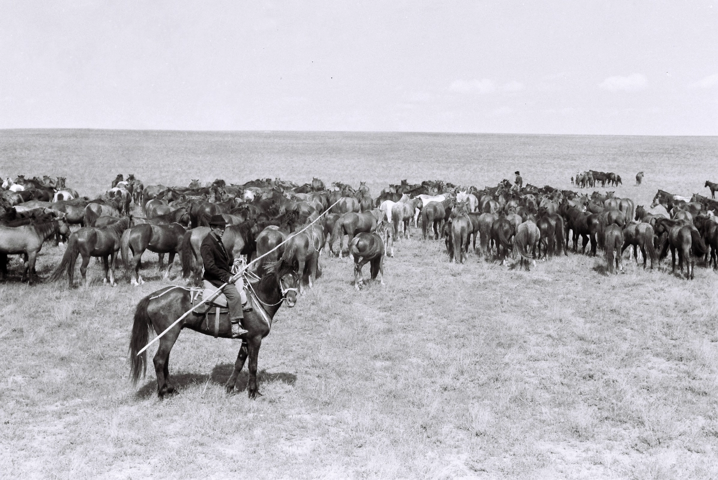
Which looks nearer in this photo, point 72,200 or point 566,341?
point 566,341

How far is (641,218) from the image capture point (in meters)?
21.7

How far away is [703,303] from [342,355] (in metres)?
9.13

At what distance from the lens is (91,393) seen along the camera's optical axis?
7.98m

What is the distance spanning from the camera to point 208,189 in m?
27.2

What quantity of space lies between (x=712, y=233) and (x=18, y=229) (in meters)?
19.0

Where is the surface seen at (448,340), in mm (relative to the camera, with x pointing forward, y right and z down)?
(10750, 1732, 1953)

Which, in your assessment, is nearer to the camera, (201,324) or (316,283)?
(201,324)

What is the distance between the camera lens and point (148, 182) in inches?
1823

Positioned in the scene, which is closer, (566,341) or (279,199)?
(566,341)

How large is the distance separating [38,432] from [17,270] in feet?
33.8

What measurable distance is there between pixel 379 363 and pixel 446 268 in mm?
8012

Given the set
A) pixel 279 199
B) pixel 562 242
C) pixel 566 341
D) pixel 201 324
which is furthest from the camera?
pixel 279 199

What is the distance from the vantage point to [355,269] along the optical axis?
1434cm

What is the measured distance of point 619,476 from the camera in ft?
20.1

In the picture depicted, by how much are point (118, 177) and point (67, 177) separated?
1580 centimetres

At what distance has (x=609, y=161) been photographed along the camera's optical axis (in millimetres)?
70562

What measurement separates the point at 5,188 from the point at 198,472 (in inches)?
1093

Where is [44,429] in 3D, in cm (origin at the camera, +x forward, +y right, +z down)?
(696, -396, 238)

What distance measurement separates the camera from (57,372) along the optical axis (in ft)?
28.8

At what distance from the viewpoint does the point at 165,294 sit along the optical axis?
297 inches

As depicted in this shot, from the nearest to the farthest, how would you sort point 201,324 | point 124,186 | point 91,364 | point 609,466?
point 609,466 → point 201,324 → point 91,364 → point 124,186

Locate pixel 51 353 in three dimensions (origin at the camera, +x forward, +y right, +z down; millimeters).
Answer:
(9539, -5293, 1961)
